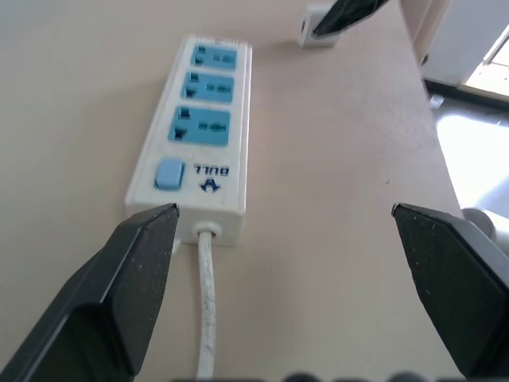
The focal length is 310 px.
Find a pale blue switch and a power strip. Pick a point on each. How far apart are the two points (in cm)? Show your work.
Pale blue switch: at (170, 169), depth ~ 15.3 cm
Power strip: at (192, 166), depth ~ 15.9 cm
Difference across the image ~ 1.0 cm
Depth difference = 15.9 - 15.3 = 0.6 cm
Straight-line distance = sqrt(difference across the image**2 + depth difference**2) = sqrt(1.0**2 + 0.6**2) = 1.2 cm
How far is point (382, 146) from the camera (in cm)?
24.5
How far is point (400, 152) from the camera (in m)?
0.243
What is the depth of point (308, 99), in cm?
27.3
